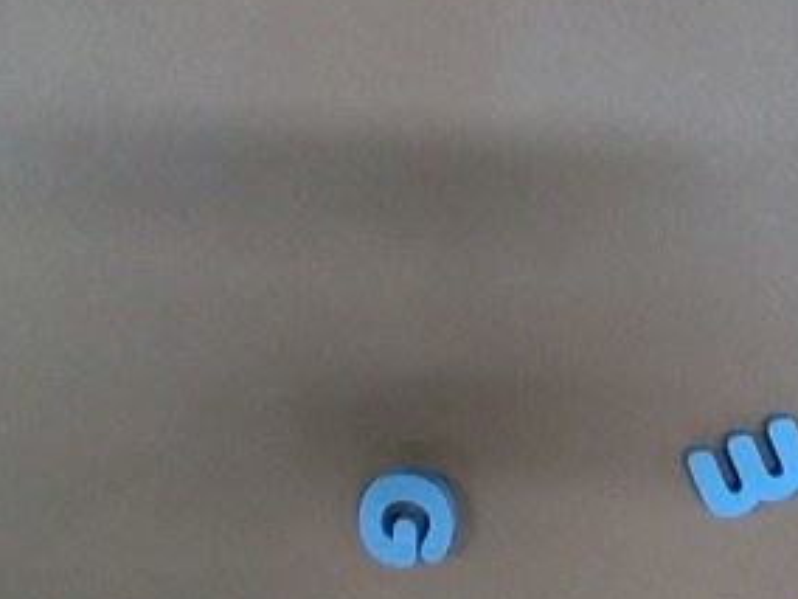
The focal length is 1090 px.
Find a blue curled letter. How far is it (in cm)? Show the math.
Position in the image: (406, 510)
Edge pixels: (361, 518), (456, 518)
Size in the image = 456 - 361 = 95 px
Actual size ≈ 3.2 cm
Depth = focal length × actual size / size in the image = 1090 × 3.2 / 95 = 36.7 cm
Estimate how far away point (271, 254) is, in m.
0.362
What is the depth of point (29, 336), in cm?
37.3
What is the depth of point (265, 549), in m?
0.371
